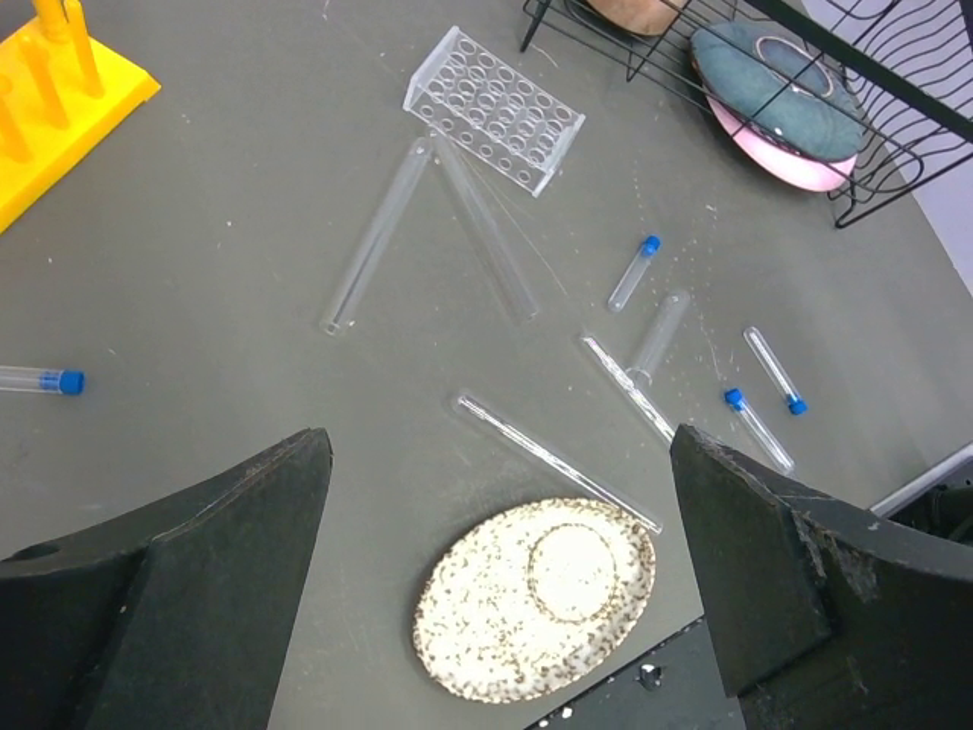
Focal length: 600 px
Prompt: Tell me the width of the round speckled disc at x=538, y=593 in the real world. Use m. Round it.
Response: 0.11

